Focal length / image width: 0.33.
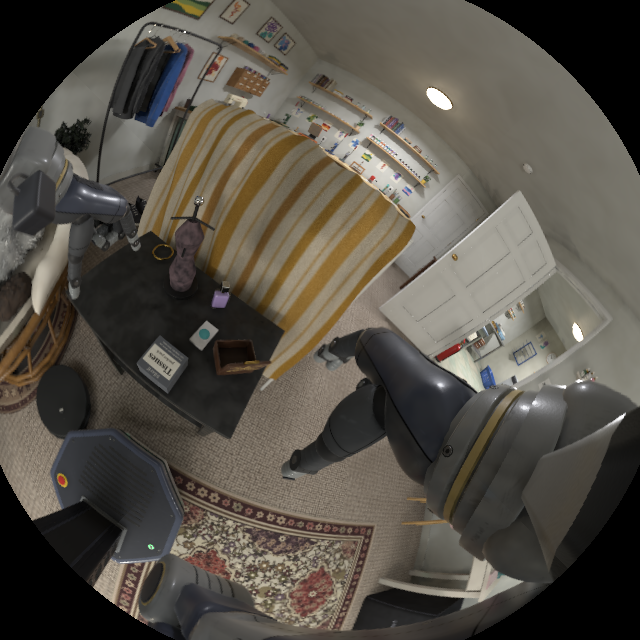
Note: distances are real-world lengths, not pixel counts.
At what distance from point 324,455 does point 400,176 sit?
3783 mm

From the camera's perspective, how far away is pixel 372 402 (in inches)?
3.54

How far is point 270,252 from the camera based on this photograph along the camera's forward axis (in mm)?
564

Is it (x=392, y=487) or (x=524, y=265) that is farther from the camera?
(x=524, y=265)

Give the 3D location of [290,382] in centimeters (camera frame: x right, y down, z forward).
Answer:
(-17.4, 36.9, 120.5)

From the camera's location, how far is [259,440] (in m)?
0.908

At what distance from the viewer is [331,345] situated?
184 millimetres

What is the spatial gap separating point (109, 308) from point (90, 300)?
2.59 inches

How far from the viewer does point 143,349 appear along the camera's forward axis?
13.43 inches

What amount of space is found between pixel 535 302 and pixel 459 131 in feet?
13.804

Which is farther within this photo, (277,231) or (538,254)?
(538,254)

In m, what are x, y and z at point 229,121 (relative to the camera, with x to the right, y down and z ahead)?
(-0.255, -0.560, 0.369)

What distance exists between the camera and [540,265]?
127.7cm

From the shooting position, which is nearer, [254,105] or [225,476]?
[225,476]

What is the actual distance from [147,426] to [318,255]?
3.233ft

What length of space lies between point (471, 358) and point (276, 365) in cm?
499.6

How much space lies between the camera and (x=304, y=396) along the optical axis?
3.957ft

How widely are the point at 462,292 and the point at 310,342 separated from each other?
1.922 meters

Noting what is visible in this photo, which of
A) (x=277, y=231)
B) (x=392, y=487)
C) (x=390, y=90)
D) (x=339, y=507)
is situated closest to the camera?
(x=277, y=231)

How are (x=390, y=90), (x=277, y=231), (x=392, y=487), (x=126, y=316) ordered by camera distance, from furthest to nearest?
(x=390, y=90), (x=392, y=487), (x=277, y=231), (x=126, y=316)

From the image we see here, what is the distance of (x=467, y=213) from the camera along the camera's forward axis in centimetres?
272.0

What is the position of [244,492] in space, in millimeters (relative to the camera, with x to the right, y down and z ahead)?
(-350, 799, 707)

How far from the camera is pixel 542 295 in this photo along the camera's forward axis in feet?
9.043
